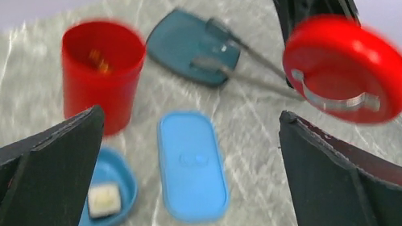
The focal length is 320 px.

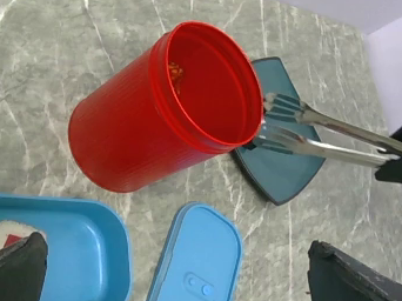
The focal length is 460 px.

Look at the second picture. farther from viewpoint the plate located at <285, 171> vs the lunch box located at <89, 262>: plate
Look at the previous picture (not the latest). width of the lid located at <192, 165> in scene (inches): 4.1
